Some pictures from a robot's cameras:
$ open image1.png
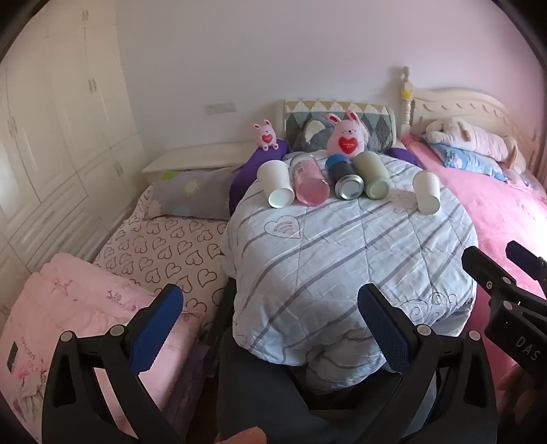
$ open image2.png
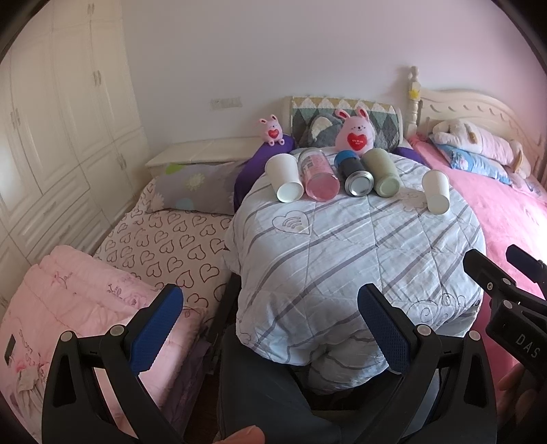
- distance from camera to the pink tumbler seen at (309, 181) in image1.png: 0.384 meters
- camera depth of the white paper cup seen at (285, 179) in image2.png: 0.374 meters
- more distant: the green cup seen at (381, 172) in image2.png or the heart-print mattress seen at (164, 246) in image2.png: the heart-print mattress
